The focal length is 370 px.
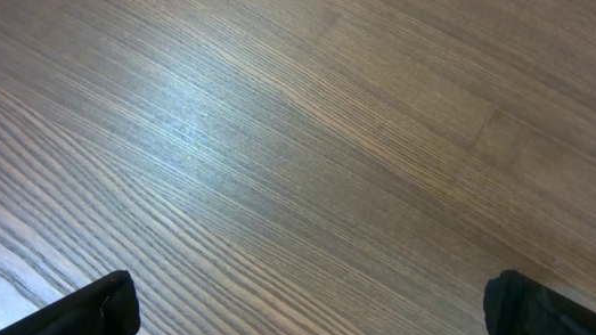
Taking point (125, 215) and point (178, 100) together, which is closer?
point (125, 215)

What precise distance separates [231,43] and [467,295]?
0.289m

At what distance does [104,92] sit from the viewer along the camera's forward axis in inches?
12.52

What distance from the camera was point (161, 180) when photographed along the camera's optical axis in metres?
0.302

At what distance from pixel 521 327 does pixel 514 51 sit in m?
0.330

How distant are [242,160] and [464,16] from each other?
0.251 metres

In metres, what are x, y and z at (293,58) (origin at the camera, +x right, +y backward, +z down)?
(-0.004, -0.329, -0.097)

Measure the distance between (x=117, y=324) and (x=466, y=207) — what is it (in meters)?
0.278

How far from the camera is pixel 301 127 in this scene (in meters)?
0.314

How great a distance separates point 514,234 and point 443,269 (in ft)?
0.224

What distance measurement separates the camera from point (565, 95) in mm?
326

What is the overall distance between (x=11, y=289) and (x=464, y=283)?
0.340 meters

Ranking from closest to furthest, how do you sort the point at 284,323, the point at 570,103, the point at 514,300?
the point at 514,300 → the point at 284,323 → the point at 570,103

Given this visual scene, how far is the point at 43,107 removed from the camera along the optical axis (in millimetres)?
314

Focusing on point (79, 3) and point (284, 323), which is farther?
point (79, 3)

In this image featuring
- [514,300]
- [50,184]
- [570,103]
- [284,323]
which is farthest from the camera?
[570,103]

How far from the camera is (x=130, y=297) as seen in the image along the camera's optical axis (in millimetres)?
96

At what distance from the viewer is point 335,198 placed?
300 mm

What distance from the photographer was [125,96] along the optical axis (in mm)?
318

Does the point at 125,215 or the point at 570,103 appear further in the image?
the point at 570,103

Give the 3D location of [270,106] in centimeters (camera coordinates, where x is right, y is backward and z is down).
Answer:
(-2.3, -31.8, -5.2)

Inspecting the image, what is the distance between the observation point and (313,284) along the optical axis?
28.5 centimetres

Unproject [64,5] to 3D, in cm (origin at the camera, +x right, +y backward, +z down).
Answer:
(-20.9, -33.7, -14.6)
